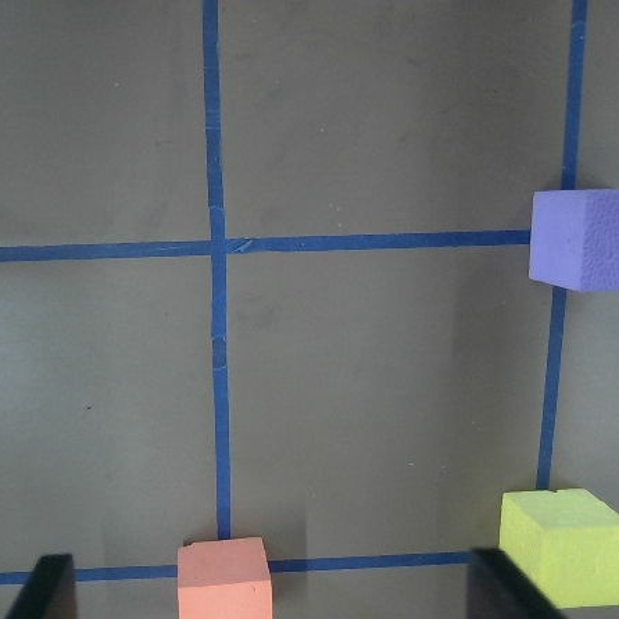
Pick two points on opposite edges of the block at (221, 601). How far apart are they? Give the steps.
Real size ≈ 5.9 cm
Opposite edges: (180, 604), (271, 599)
Apparent size = √((271 - 180)² + (604 - 599)²) = 91 px
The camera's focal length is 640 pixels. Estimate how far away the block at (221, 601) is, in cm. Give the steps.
Distance = focal length · real size / apparent size = 640 · 5.9 / 91 = 41.5 cm
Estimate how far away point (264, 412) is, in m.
0.455
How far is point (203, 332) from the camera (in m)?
0.443
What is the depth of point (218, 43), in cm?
40.8
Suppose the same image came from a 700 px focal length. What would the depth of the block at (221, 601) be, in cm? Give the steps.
Distance = focal length · real size / apparent size = 700 · 5.9 / 91 = 45.4 cm
